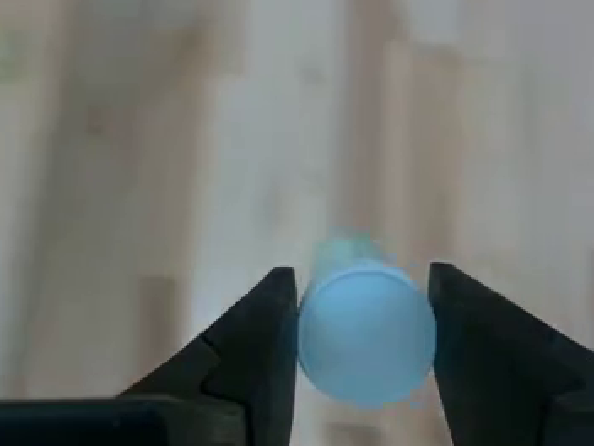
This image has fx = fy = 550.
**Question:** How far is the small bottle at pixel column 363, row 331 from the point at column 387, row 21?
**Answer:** 13.6 inches

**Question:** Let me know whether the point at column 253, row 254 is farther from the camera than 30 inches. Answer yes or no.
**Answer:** no

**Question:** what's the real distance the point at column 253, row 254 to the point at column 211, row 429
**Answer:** 12.4 inches

